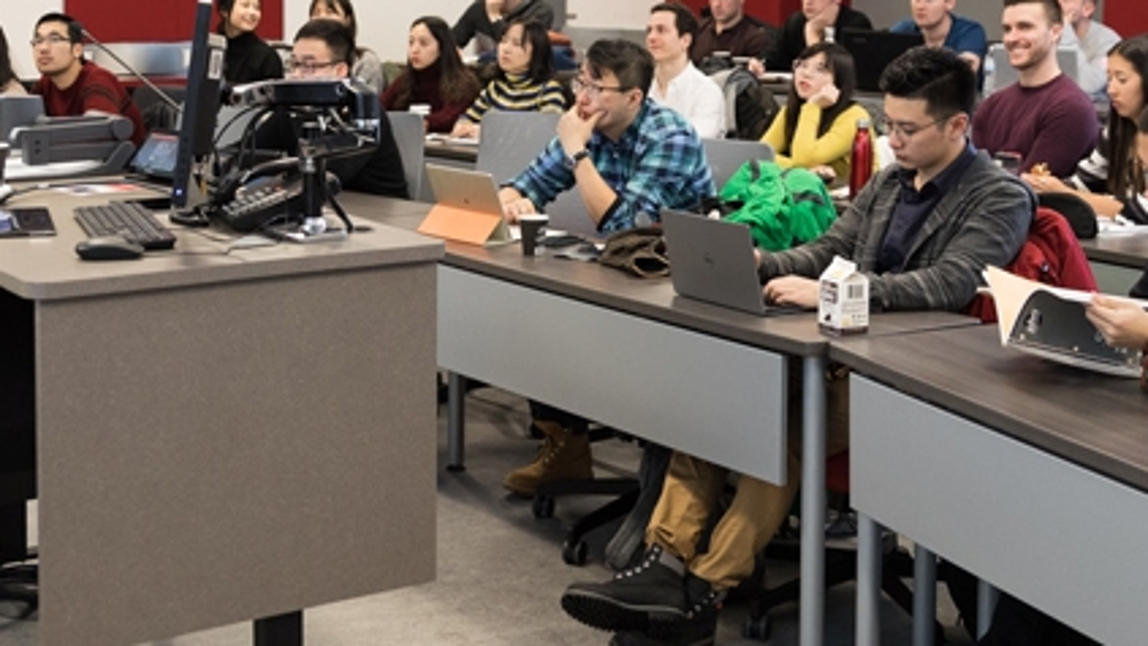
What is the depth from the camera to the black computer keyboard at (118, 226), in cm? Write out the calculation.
Opposite edges: (73, 212), (175, 236)
Real size across the view ≈ 18.8 cm
Size in pixels = sqrt((175 - 73)^2 + (236 - 212)^2) = 105 px
Focal length ≈ 1850 px
Distance = focal length * real size / size in pixels = 1850 * 18.8 / 105 = 331.2 cm
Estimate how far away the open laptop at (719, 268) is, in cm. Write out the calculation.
Opposite edges: (669, 275), (765, 275)
Real size across the view ≈ 20.7 cm
Size in pixels = 765 - 669 = 96 px
Distance = focal length * real size / size in pixels = 1850 * 20.7 / 96 = 398.9 cm
